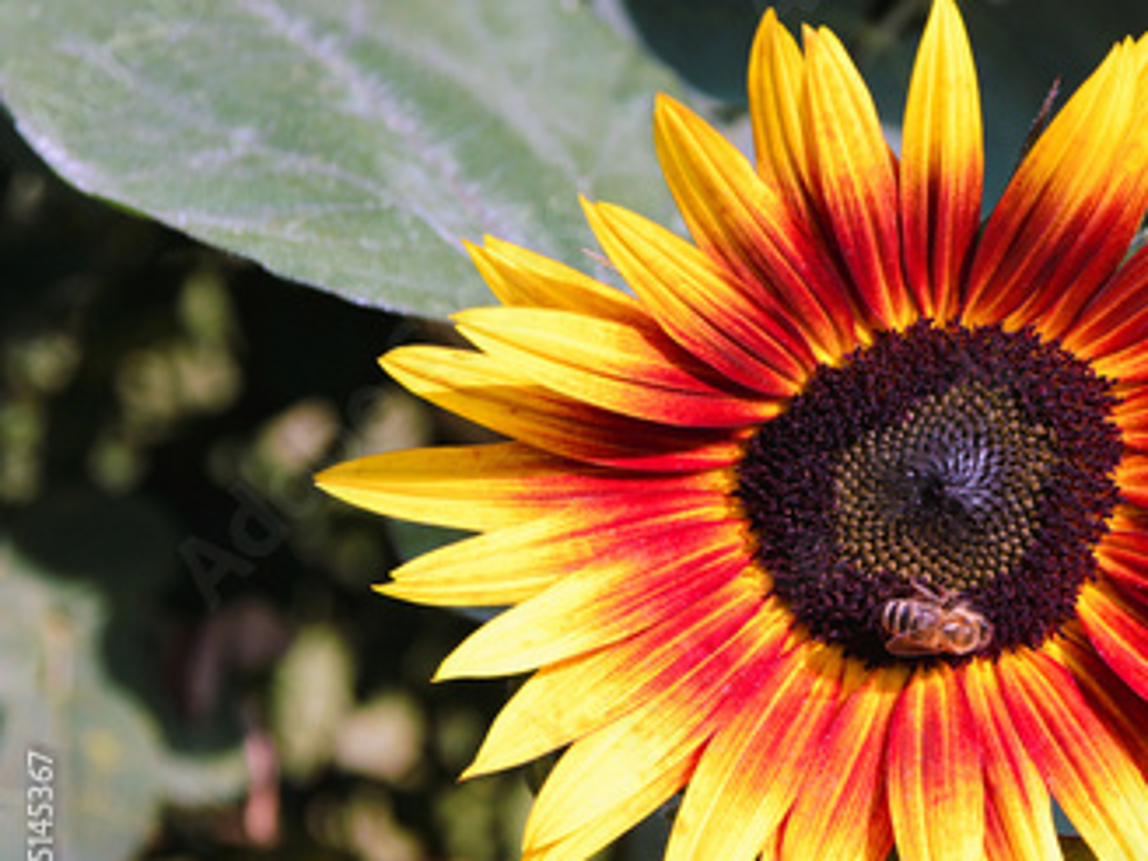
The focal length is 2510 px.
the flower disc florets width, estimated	5 centimetres
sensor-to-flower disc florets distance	32 centimetres
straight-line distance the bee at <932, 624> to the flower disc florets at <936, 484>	2 centimetres
